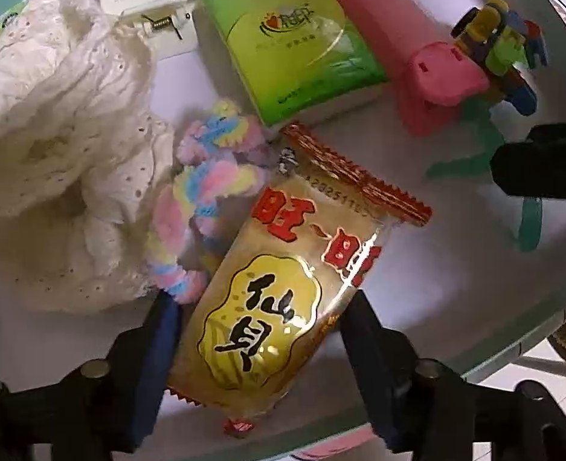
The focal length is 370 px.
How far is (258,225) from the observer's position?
98 mm

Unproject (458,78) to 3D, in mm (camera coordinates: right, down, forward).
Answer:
(52, -43, 93)

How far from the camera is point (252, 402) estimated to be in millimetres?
97

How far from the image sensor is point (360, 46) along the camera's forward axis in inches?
4.18

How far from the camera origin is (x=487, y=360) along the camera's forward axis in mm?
109

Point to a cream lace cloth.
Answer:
[60,163]

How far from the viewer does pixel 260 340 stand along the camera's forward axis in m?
0.100

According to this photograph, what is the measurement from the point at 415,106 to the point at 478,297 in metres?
0.070

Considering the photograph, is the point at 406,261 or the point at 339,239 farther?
the point at 406,261

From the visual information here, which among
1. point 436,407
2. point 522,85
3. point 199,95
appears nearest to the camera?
point 436,407

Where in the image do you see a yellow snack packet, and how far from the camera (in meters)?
[277, 290], 0.100 meters

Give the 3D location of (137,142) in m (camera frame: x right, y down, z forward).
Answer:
(-0.045, -0.027, 0.107)

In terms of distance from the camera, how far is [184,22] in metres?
0.123

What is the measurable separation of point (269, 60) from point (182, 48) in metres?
0.043

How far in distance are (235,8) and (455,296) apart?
4.86 inches

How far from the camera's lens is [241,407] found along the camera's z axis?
0.097 m

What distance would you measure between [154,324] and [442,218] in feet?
0.322

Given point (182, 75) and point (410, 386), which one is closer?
point (410, 386)

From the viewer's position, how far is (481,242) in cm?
11.9
